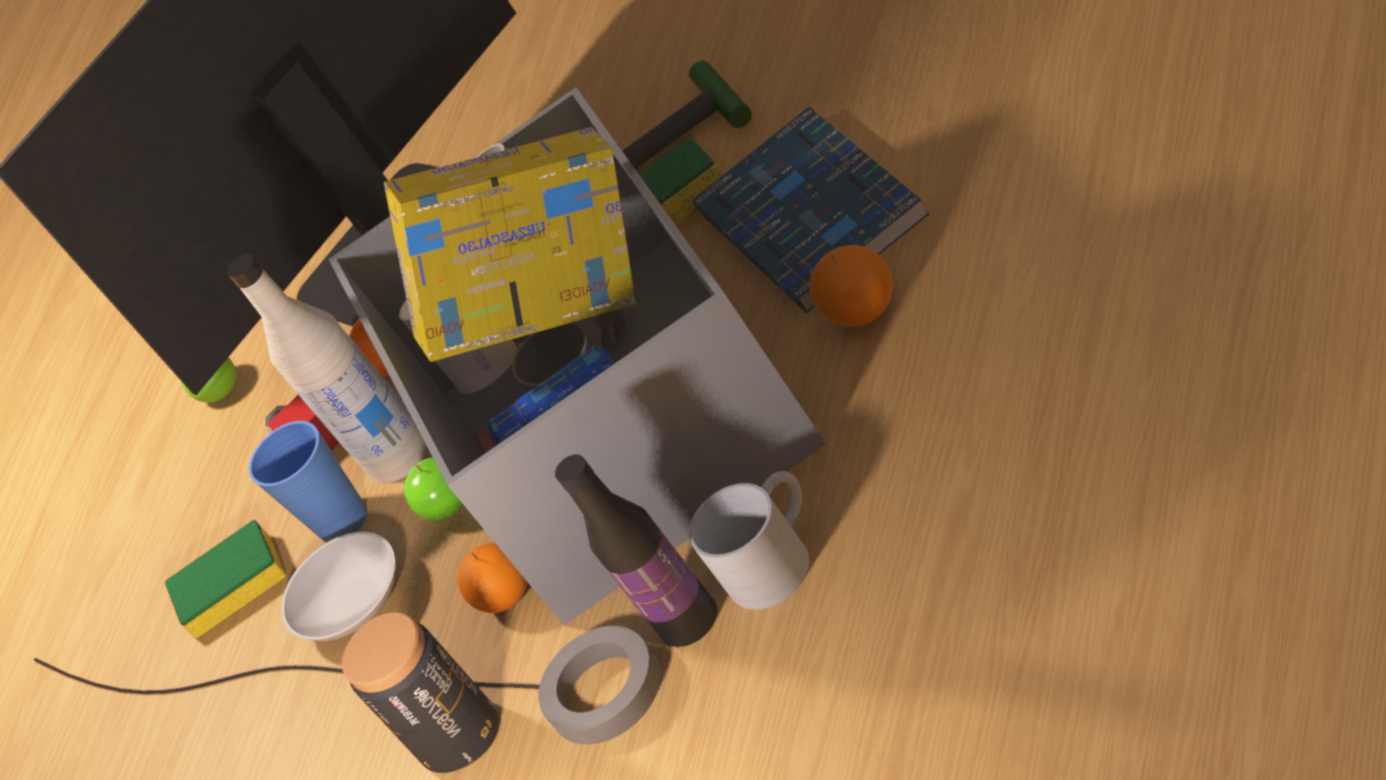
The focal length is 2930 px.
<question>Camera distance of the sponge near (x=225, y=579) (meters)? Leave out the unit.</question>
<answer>2.98</answer>
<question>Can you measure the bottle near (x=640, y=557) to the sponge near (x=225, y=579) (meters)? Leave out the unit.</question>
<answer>0.59</answer>
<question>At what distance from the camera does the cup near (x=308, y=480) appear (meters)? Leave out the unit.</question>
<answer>2.90</answer>
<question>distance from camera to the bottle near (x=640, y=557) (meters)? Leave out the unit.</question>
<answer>2.58</answer>
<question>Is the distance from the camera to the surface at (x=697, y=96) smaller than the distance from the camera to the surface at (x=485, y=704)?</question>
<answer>no</answer>
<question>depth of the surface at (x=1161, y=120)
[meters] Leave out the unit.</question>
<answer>2.82</answer>
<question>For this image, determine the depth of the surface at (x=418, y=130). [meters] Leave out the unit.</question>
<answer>3.23</answer>
